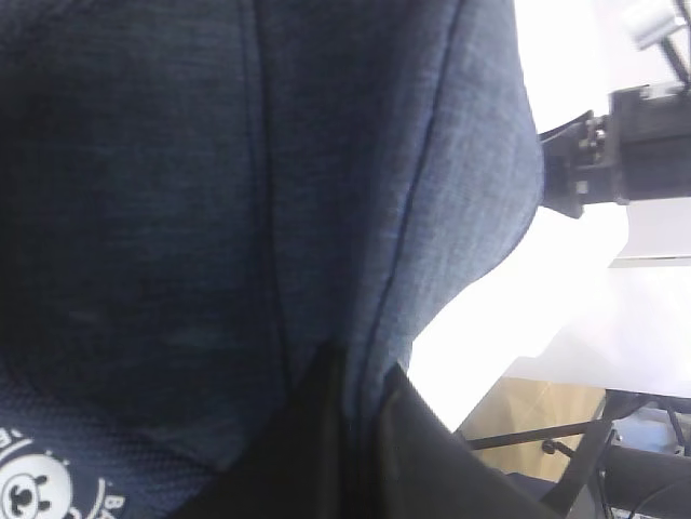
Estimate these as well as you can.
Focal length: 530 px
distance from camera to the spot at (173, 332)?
5.0 inches
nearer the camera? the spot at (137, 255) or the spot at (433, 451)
The spot at (433, 451)
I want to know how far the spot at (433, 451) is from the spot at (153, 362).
3.0 inches
